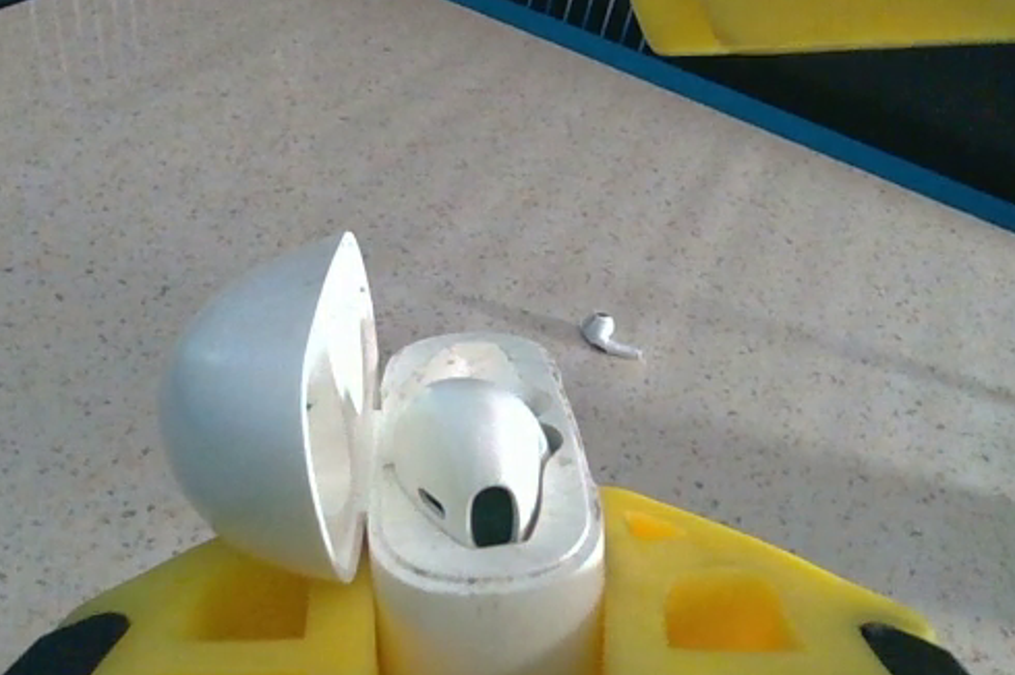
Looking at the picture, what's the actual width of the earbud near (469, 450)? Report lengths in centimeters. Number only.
1.4
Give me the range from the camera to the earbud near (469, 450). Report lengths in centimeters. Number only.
6.6
